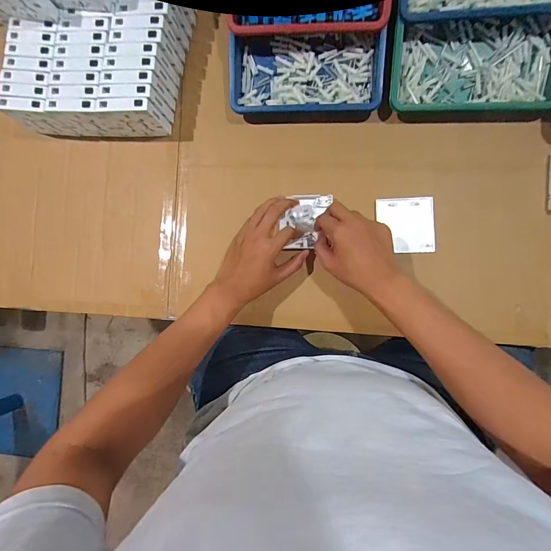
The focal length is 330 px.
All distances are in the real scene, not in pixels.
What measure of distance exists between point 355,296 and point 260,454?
0.326m

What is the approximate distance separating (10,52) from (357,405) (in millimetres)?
736

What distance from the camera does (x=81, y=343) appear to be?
1397 mm

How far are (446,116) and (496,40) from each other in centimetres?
11.3

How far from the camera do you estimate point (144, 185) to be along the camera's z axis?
0.598 meters

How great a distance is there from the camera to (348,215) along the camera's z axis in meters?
0.466

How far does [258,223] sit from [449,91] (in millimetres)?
360

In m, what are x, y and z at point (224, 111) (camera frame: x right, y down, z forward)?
(-0.088, -0.282, 0.572)

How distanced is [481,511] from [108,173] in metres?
0.682

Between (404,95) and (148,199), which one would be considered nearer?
(404,95)

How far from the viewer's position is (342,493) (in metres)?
0.214

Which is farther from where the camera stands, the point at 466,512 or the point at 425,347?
the point at 425,347

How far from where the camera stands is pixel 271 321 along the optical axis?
0.545 meters

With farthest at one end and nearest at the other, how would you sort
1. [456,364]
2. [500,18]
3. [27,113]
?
[27,113], [500,18], [456,364]

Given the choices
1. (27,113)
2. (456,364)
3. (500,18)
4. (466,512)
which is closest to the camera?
(466,512)

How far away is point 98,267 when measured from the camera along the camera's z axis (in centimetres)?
59.6

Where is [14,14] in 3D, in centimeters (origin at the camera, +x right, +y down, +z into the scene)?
(-40.7, -40.8, 52.0)

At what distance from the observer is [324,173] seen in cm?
60.6

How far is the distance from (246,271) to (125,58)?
0.382 metres

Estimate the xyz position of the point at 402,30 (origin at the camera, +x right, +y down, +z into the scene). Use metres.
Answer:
(0.183, -0.352, 0.477)

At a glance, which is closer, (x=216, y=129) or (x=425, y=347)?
(x=425, y=347)

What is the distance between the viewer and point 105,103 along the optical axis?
20.26 inches

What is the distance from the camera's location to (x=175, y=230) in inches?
22.92
